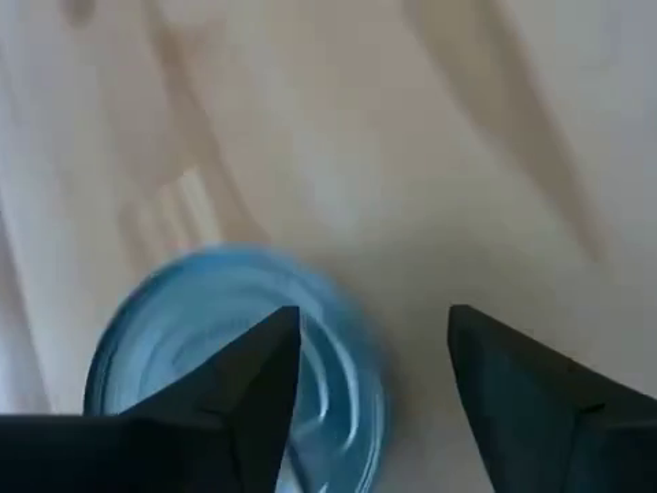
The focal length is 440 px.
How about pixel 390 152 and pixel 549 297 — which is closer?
pixel 549 297

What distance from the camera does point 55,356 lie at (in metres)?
0.172

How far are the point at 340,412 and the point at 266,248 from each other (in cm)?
6.1

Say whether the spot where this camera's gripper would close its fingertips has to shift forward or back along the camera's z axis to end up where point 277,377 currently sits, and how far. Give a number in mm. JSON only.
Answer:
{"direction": "back", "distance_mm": 29}

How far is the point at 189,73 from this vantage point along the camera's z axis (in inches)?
7.15

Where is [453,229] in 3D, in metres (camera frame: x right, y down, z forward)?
(0.041, -0.006, 0.144)

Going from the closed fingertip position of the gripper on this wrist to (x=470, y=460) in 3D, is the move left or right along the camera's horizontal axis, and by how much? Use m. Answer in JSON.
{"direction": "right", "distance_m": 0.030}

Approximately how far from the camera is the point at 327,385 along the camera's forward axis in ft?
0.449

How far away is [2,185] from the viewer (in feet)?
0.637

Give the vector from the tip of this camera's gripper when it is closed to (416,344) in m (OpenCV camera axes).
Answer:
(0.015, 0.011, 0.031)

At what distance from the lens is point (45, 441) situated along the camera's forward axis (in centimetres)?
3.5

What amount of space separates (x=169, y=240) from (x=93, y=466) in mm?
141

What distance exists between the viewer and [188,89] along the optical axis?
180mm

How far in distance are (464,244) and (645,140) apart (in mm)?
64

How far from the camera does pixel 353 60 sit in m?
0.165

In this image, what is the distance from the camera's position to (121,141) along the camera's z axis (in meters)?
0.183

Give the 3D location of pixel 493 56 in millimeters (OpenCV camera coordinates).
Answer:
(57, -66, 152)

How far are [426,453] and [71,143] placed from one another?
184 millimetres

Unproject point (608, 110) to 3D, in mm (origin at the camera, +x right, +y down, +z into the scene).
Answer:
(90, -44, 140)

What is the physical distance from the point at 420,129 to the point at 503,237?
0.047m

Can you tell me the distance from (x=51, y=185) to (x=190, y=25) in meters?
0.089

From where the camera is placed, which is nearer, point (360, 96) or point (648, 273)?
point (648, 273)

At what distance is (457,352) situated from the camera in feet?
0.322

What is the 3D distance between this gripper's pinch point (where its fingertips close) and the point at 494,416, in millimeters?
35
